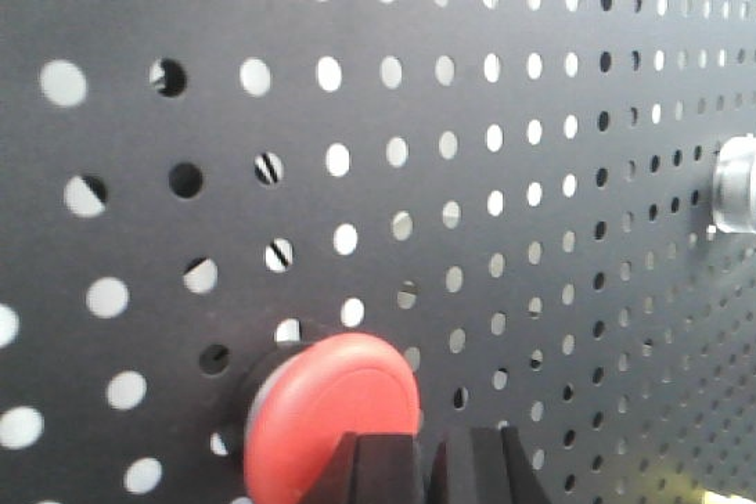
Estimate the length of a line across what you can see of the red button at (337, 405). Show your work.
Physical size ≈ 3.5 cm
Edges: (244, 468), (405, 361)
Size in pixels = √((405 - 244)² + (468 - 361)²) = 193 px
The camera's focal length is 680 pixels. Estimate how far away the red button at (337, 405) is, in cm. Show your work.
Distance = focal length · physical size / size in pixels = 680 · 3.5 / 193 = 12.3 cm
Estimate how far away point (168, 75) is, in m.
0.113
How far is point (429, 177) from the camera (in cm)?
15.8
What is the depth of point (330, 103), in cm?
13.6
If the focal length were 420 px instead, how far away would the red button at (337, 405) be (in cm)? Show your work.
Distance = focal length · physical size / size in pixels = 420 · 3.5 / 193 = 7.6 cm
